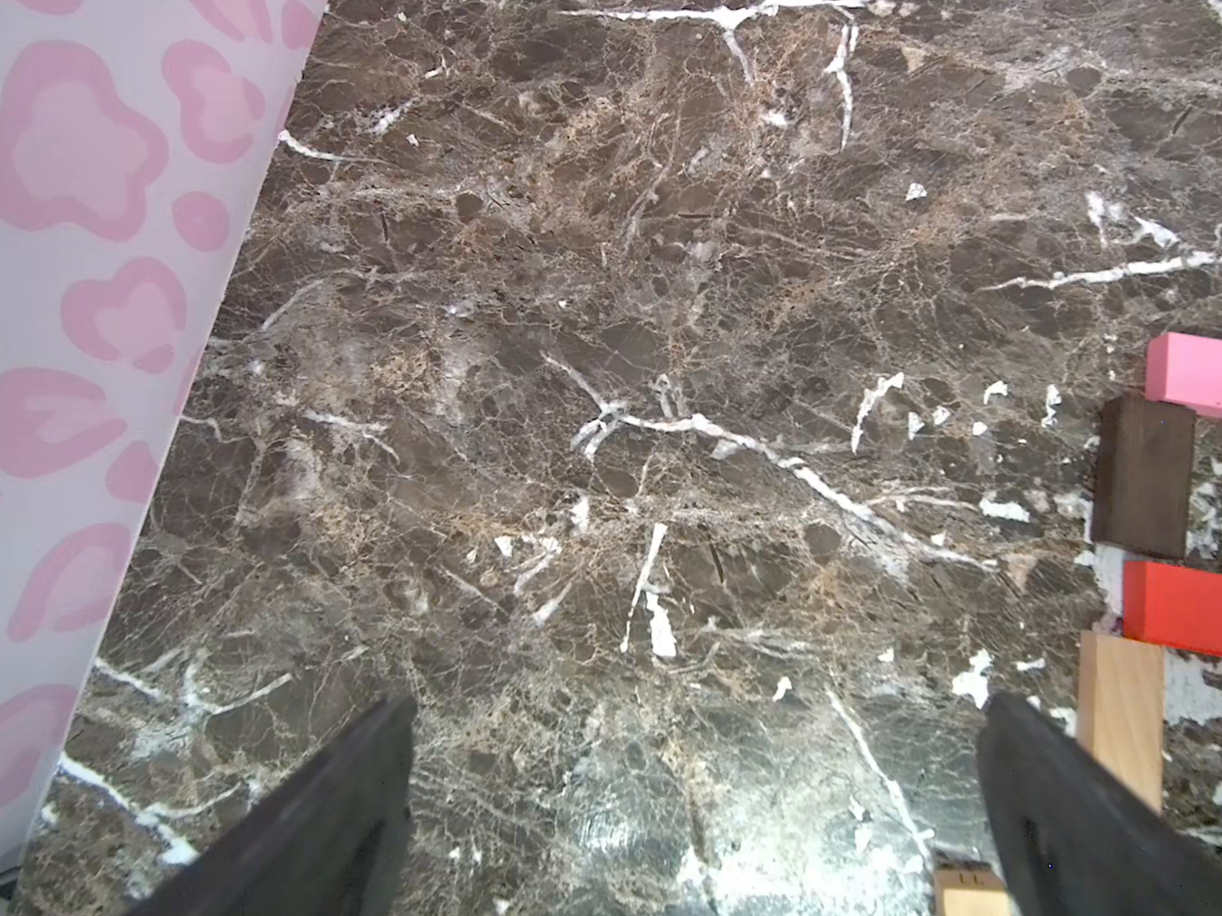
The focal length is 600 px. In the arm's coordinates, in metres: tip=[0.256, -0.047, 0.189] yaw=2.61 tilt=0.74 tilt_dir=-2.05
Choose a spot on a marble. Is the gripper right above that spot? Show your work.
Marble: pixel (764, 179)
Where the gripper would land: (718, 625)
Gap right in the image ≈ 0.028 m
Gap up in the image ≈ 0.208 m
Image right, in the arm's axes = (cos(yaw), sin(yaw)) = (cos(2.61), sin(2.61)) = (-0.862, 0.507)
Image up, in the arm's axes = (-sin(yaw), cos(yaw)) = (-0.507, -0.862)
Move = gap right * image right + gap up * image up = 0.028 * (-0.862, 0.507) + 0.208 * (-0.507, -0.862) = (-0.130, -0.165) m
Target = tip + move = (0.256, -0.047) + (-0.130, -0.165) = (0.126, -0.212) m
Distance to move = sqrt((-0.130)^2 + (-0.165)^2) = 0.210 m
Lined up (within 0.02 m)? 0.210 >= 0.02, so no
